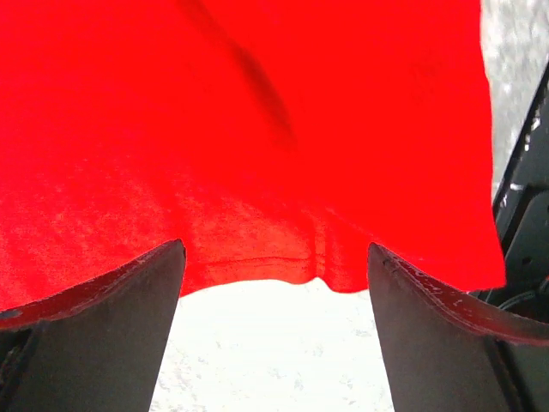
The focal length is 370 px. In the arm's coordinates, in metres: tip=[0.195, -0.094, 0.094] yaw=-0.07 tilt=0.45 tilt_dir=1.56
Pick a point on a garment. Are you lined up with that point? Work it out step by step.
Garment: at (262, 129)
Where the gripper would land: (284, 177)
Error right in the picture ≈ -0.013 m
Error up in the picture ≈ 0.030 m
Picture right, in the arm's axes = (cos(yaw), sin(yaw)) = (cos(-0.07), sin(-0.07)) = (0.998, -0.070)
Picture up, in the arm's axes = (-sin(yaw), cos(yaw)) = (0.070, 0.998)
Move = error right * picture right + error up * picture up = -0.013 * (0.998, -0.070) + 0.030 * (0.070, 0.998) = (-0.011, 0.031) m
Goal = tip + move = (0.195, -0.094) + (-0.011, 0.031) = (0.184, -0.063) m
Length of the move = sqrt((-0.011)^2 + 0.031^2) = 0.033 m
Lined up (within 0.02 m)? 0.033 >= 0.02, so no
